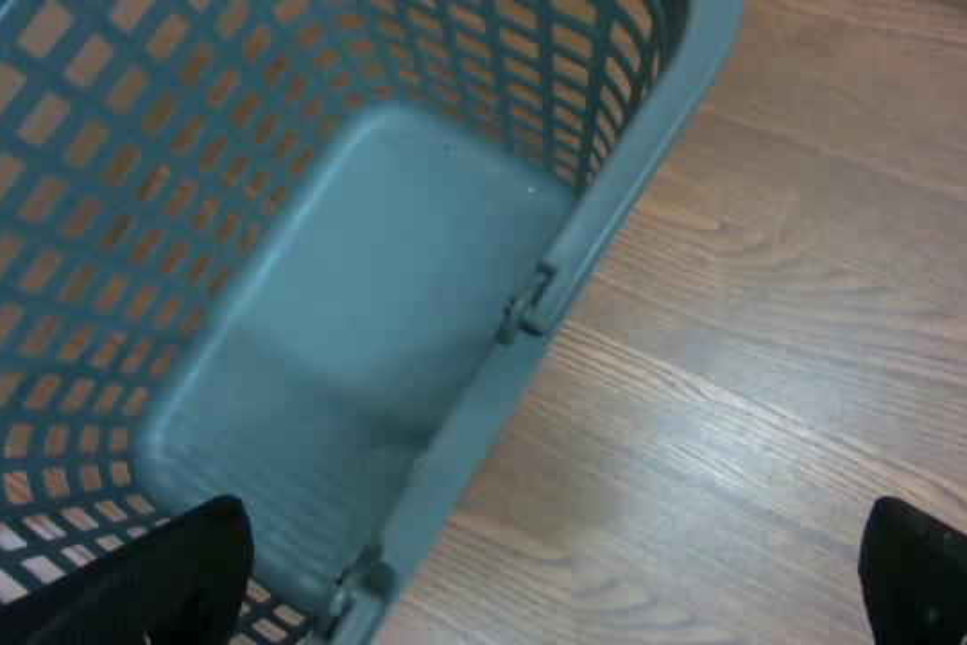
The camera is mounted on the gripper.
Compared with the jaws, is the basket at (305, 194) on the left or the right?
left
How far does the hand have to reach forward to get level with the basket? I need it in cm. Round it. Spell it out.
thirty-nine centimetres
